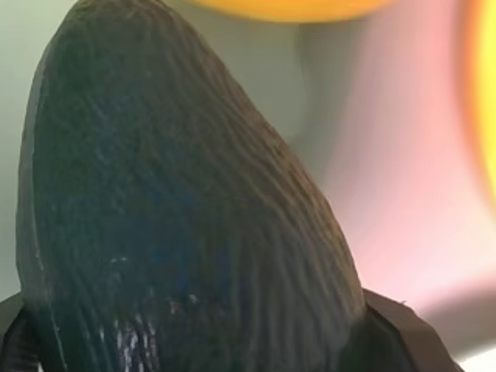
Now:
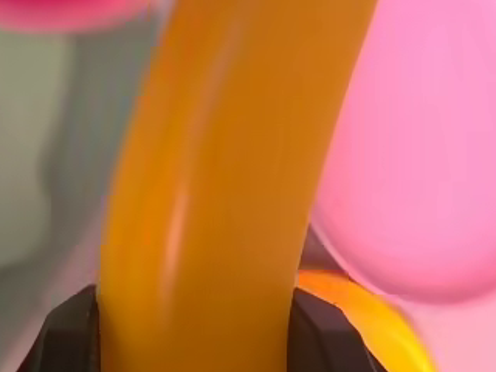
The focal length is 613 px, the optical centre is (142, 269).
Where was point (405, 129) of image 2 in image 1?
out of view
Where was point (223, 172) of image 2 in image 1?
out of view
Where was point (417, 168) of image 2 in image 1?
out of view
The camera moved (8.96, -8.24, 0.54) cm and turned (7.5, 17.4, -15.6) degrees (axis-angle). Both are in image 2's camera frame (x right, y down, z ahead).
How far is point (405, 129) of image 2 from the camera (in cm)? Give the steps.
Same point in image 1: out of view, so can't triangulate
Depth ≈ 27.4 cm
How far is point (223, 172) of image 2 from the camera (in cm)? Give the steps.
Same point in image 1: out of view, so can't triangulate
Depth ≈ 9.8 cm
